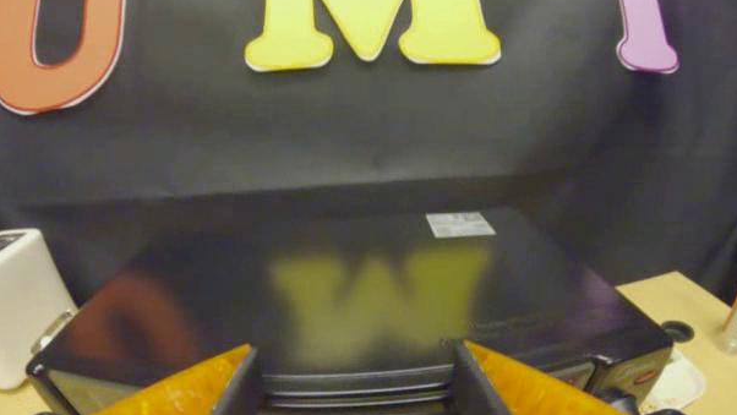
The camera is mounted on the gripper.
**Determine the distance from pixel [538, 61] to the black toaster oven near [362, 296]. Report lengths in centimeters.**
48.6 cm.

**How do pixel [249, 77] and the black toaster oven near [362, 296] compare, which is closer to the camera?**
The black toaster oven near [362, 296].

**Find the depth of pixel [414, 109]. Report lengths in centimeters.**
50.7 cm.

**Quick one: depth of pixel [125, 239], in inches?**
19.7 in.

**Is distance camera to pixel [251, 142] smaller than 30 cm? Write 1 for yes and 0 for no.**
0

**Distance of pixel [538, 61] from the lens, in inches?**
19.7 in.

